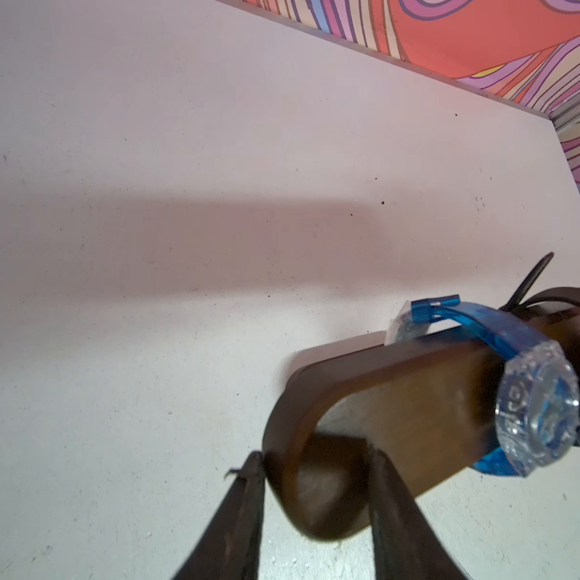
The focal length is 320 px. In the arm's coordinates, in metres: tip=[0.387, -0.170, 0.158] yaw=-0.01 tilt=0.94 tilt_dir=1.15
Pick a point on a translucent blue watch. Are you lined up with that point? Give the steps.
Translucent blue watch: pixel (536, 419)
Spot straight below the gripper: (314, 468)
Gap right in the image ≈ 0.072 m
Gap up in the image ≈ 0.013 m
Image right, in the arm's axes = (cos(yaw), sin(yaw)) = (cos(-0.01), sin(-0.01)) = (1.000, -0.010)
Image up, in the arm's axes = (-sin(yaw), cos(yaw)) = (0.010, 1.000)
Move = gap right × image right + gap up × image up = 0.072 × (1.000, -0.010) + 0.013 × (0.010, 1.000) = (0.072, 0.012) m
Goal = tip + move = (0.387, -0.170) + (0.072, 0.012) = (0.459, -0.158) m
Length of the move = √(0.072² + 0.012²) = 0.073 m
Lined up (within 0.02 m)? 0.073 ≥ 0.02, so no
